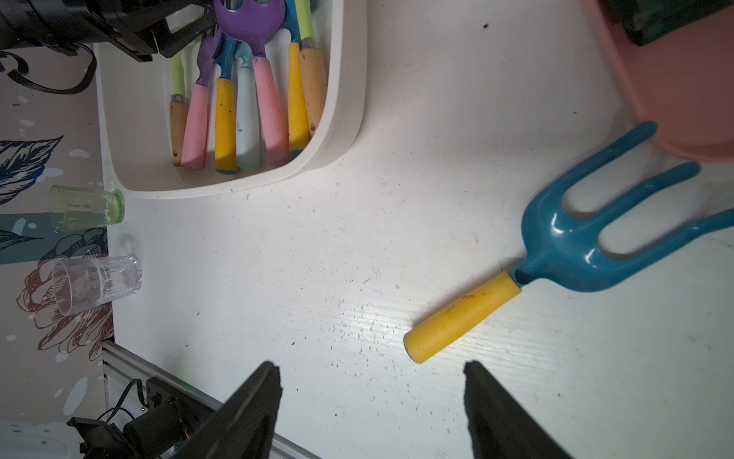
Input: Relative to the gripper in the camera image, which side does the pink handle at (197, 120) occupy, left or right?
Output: left
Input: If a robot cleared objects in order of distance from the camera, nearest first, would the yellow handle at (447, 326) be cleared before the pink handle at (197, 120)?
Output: yes
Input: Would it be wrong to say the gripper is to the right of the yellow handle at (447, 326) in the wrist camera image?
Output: yes
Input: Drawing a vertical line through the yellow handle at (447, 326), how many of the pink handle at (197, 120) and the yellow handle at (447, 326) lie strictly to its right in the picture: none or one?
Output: none
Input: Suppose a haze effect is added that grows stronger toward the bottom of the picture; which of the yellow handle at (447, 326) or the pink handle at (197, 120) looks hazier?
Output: the yellow handle
